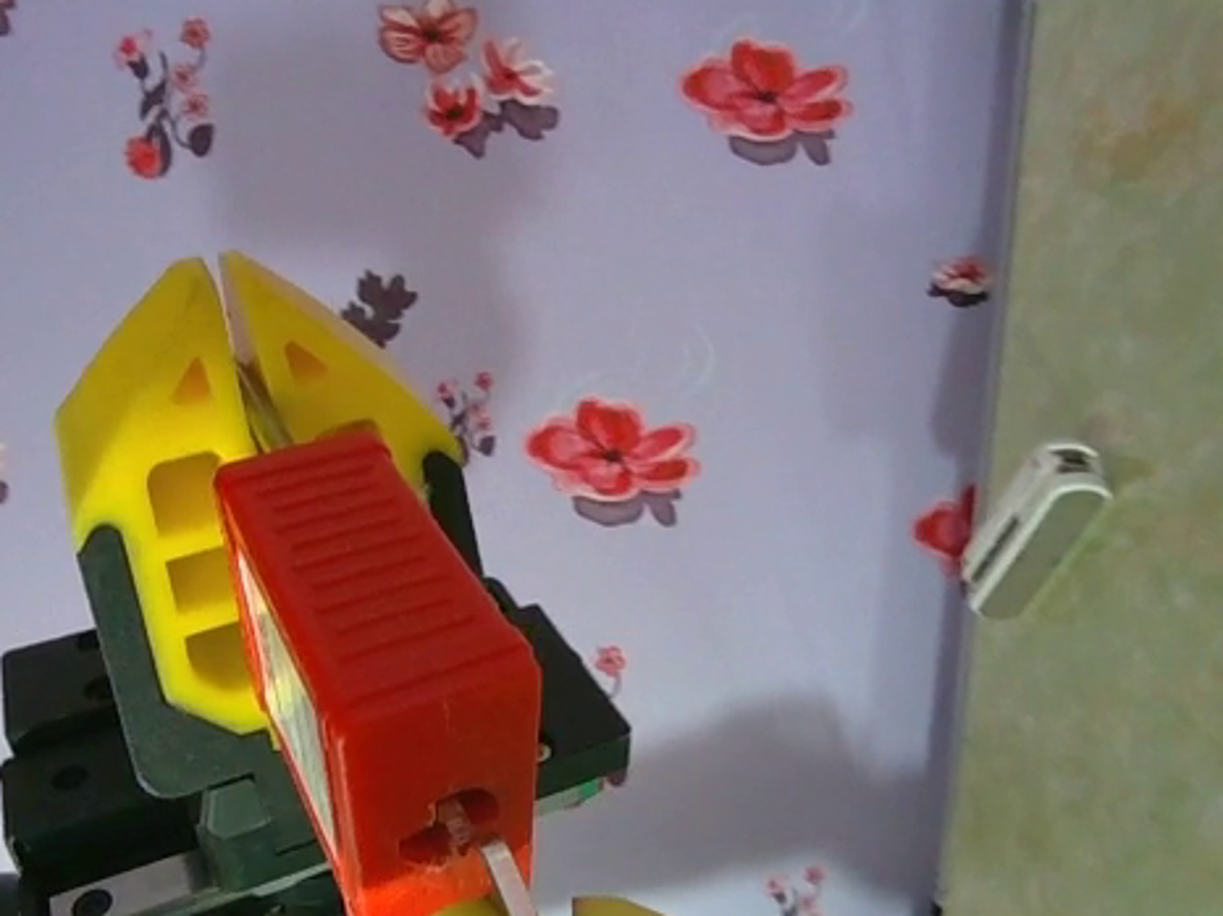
Reading this photo left to right like a line of text, which comes first, the white clip or the padlock? the padlock
Which object has less sideways clearance from the picture's left border, the white clip or the keyhole? the keyhole
Which side of the padlock would you tap to send it toward the middle of the picture, left or right? left
Stretching a string straight from the camera to each, which of the keyhole or the white clip needs more string? the white clip
